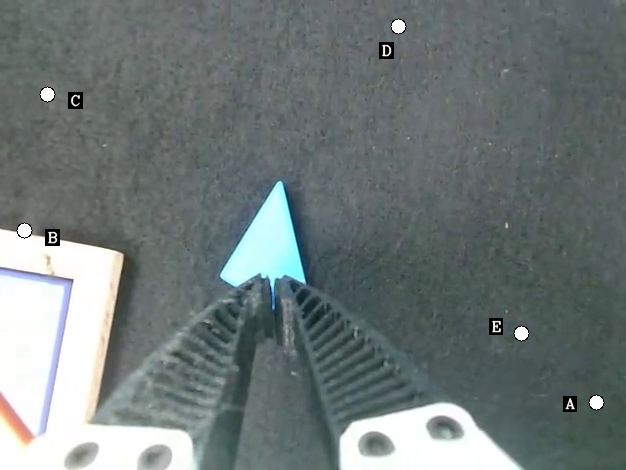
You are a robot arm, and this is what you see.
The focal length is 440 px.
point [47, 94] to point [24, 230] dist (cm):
4
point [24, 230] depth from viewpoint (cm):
14
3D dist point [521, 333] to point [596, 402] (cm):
4
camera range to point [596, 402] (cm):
15
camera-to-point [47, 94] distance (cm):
14
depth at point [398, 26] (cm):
15
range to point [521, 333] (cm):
15
